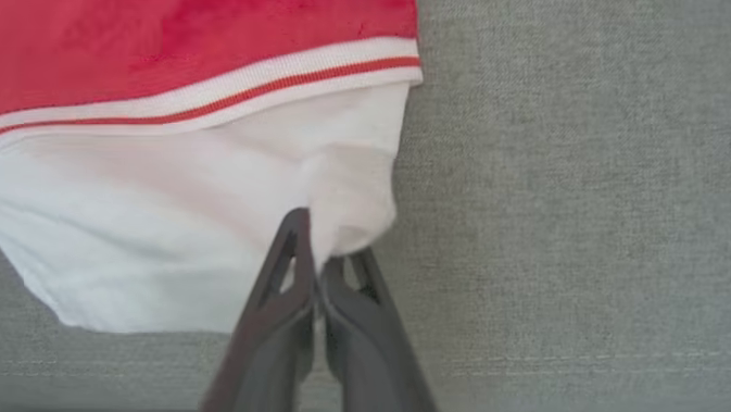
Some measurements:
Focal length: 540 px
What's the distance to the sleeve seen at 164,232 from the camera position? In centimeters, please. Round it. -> 15 centimeters
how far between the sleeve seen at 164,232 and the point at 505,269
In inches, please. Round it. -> 4 inches
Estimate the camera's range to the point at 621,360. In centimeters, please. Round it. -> 18 centimeters
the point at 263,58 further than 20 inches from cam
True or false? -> false
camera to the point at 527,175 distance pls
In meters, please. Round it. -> 0.18 meters
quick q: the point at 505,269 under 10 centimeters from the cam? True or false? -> false
